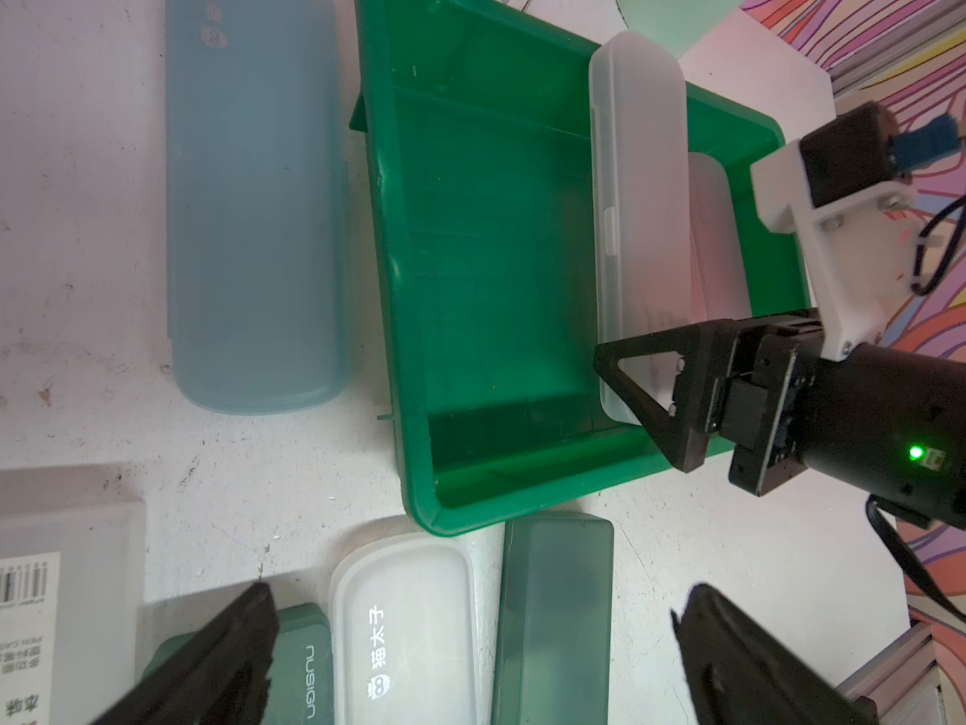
Q: are my fingertips right of the storage box located at (414, 325)?
A: Yes
Q: Gripper needs clearance from the blue-grey translucent case located at (257, 227). Right or left?
A: Right
Q: Is 8 cm forward too short, in the sense that the gripper's fingertips would stop short of the storage box located at (414, 325)?
A: Yes
